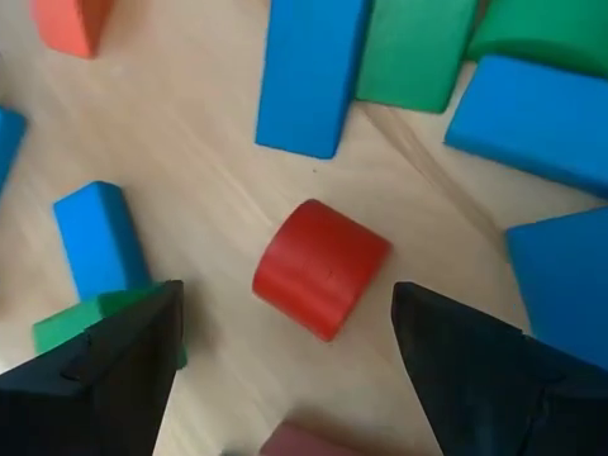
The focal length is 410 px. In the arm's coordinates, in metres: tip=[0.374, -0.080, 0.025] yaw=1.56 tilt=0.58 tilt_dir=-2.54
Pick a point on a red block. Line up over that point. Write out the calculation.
Red block: pixel (326, 253)
Where the gripper would land: (302, 302)
Gap right in the image ≈ 0.007 m
Gap up in the image ≈ 0.014 m
Image right, in the arm's axes = (cos(yaw), sin(yaw)) = (cos(1.56), sin(1.56)) = (0.011, 1.000)
Image up, in the arm's axes = (-sin(yaw), cos(yaw)) = (-1.000, 0.011)
Move = gap right · image right + gap up · image up = 0.007 · (0.011, 1.000) + 0.014 · (-1.000, 0.011) = (-0.014, 0.007) m
Goal = tip + move = (0.374, -0.080) + (-0.014, 0.007) = (0.360, -0.073) m
Length of the move = √((-0.014)² + 0.007²) = 0.016 m
Lined up before the move (within 0.02 m)? 0.016 < 0.02, so yes
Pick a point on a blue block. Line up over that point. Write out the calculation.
Blue block: pixel (316, 39)
Where the gripper would land: (302, 302)
Gap right in the image ≈ 0.005 m
Gap up in the image ≈ 0.080 m
Image right, in the arm's axes = (cos(yaw), sin(yaw)) = (cos(1.56), sin(1.56)) = (0.011, 1.000)
Image up, in the arm's axes = (-sin(yaw), cos(yaw)) = (-1.000, 0.011)
Move = gap right · image right + gap up · image up = 0.005 · (0.011, 1.000) + 0.080 · (-1.000, 0.011) = (-0.080, 0.006) m
Goal = tip + move = (0.374, -0.080) + (-0.080, 0.006) = (0.294, -0.074) m
Length of the move = √((-0.080)² + 0.006²) = 0.080 m
Lined up before the move (within 0.02 m)? 0.080 ≥ 0.02, so no
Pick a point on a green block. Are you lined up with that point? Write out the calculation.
Green block: pixel (419, 29)
Where the gripper would land: (302, 302)
Gap right in the image ≈ 0.035 m
Gap up in the image ≈ 0.079 m
Image right, in the arm's axes = (cos(yaw), sin(yaw)) = (cos(1.56), sin(1.56)) = (0.011, 1.000)
Image up, in the arm's axes = (-sin(yaw), cos(yaw)) = (-1.000, 0.011)
Move = gap right · image right + gap up · image up = 0.035 · (0.011, 1.000) + 0.079 · (-1.000, 0.011) = (-0.079, 0.036) m
Goal = tip + move = (0.374, -0.080) + (-0.079, 0.036) = (0.295, -0.044) m
Length of the move = √((-0.079)² + 0.036²) = 0.087 m
Lined up (within 0.02 m)? 0.087 ≥ 0.02, so no
